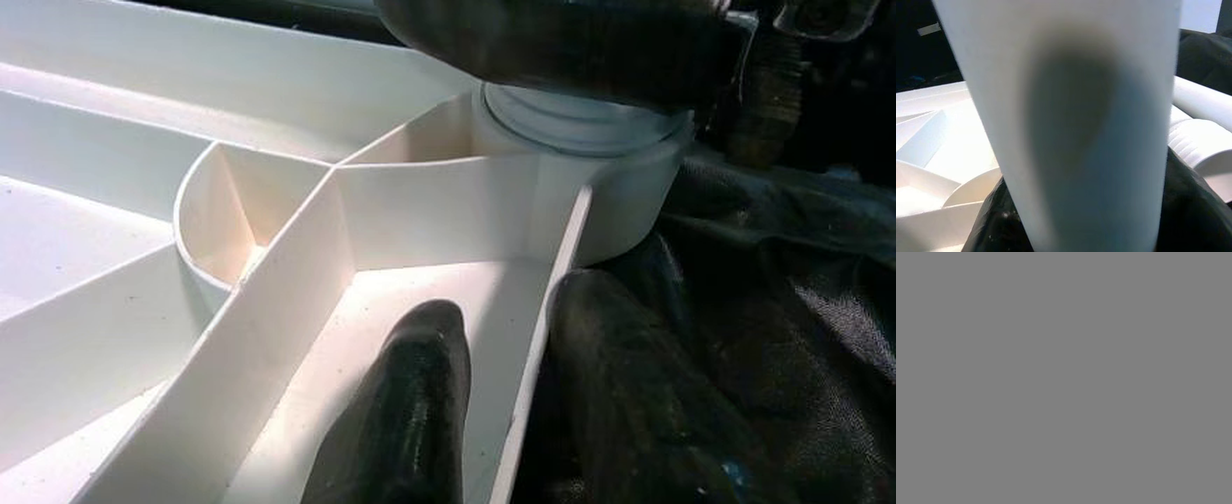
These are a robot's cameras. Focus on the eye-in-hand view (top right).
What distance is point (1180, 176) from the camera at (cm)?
6.2 centimeters from the camera.

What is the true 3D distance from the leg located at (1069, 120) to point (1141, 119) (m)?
approx 0.017 meters

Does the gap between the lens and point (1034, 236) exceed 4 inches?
No

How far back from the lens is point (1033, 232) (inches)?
2.3 inches.

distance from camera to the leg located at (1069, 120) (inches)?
About 1.9 inches.

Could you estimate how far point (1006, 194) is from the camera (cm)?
Estimated at 6.4 centimeters.

